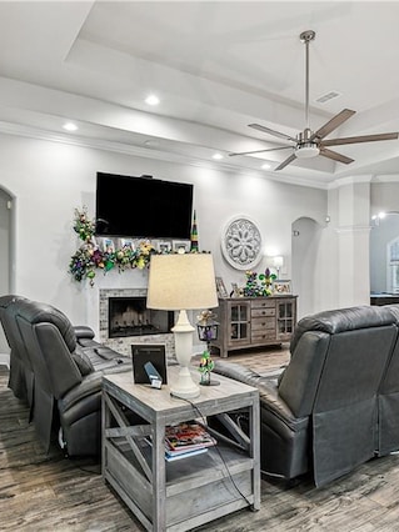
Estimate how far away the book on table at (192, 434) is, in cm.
235.0
